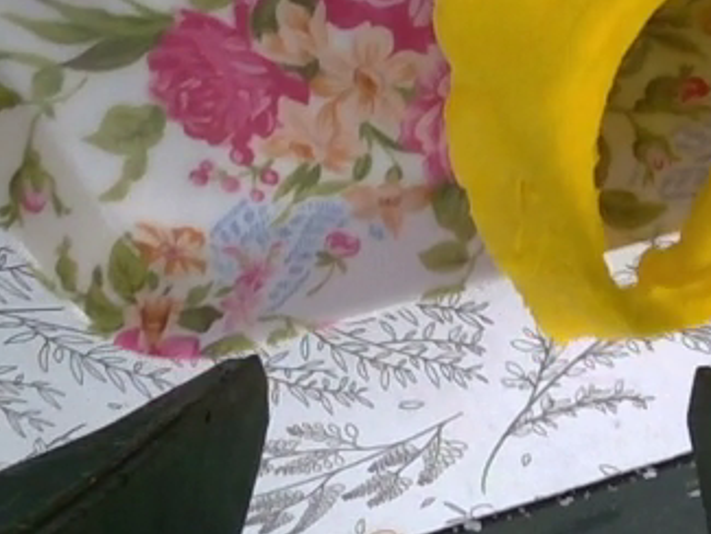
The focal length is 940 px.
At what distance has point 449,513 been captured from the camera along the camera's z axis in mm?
246

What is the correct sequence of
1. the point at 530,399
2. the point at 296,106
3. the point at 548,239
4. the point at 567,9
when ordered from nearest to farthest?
the point at 567,9, the point at 548,239, the point at 296,106, the point at 530,399

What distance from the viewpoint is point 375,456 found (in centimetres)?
23.4

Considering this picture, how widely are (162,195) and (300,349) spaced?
1.90 inches

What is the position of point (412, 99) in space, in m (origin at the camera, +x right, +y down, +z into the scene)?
(0.011, -0.030, 0.169)

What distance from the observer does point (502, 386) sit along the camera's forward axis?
215 mm

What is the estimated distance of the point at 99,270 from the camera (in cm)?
19.0

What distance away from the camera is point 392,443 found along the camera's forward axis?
231 mm

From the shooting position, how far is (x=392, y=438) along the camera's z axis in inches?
9.05

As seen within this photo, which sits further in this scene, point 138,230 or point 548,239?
point 138,230

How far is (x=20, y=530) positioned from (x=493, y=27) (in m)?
0.092

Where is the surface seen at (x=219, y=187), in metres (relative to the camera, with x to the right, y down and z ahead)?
(-0.025, -0.015, 0.185)

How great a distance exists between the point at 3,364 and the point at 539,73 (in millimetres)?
150

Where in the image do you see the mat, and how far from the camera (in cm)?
(103, 22), 16.7 cm

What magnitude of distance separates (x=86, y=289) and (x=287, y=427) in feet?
0.213

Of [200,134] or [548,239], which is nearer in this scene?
[548,239]

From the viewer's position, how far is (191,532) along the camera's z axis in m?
0.122

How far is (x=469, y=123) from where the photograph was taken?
0.148 meters

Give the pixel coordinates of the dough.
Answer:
(583, 22)
